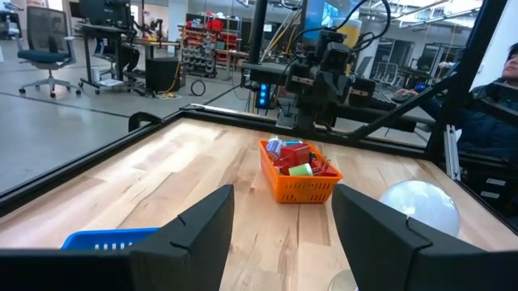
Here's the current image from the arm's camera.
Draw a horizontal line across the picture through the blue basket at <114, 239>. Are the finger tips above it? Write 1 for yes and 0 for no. 1
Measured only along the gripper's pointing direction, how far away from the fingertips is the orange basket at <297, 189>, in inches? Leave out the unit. 10.8
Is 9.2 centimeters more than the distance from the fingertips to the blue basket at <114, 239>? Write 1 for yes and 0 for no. 0
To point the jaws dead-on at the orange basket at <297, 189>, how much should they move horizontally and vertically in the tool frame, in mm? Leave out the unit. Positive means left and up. [-46, -150]
